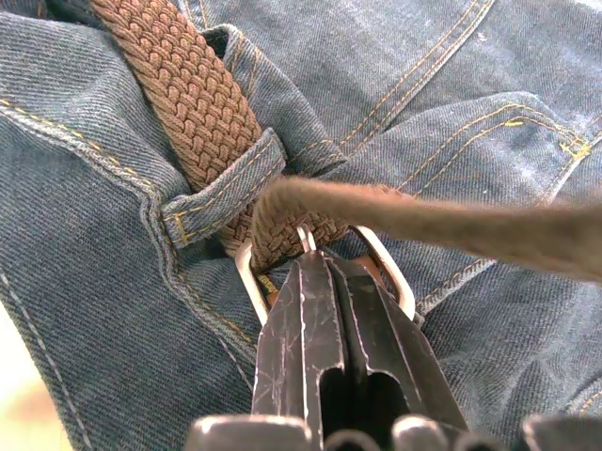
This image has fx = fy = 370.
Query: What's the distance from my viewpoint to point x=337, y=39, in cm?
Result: 17.5 cm.
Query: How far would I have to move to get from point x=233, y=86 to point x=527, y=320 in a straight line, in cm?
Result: 12.1 cm.
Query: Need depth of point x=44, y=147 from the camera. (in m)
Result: 0.096 m.
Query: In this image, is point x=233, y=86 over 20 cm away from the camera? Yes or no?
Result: No.
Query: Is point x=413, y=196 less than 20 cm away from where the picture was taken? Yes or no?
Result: Yes.
